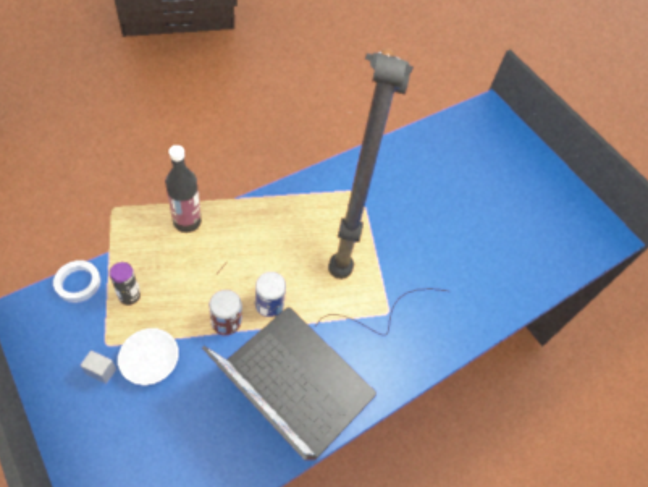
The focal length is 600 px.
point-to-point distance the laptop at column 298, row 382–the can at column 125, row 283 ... 0.5 metres
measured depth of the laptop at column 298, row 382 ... 1.4 metres
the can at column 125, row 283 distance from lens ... 1.4 metres
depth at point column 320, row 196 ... 1.7 metres
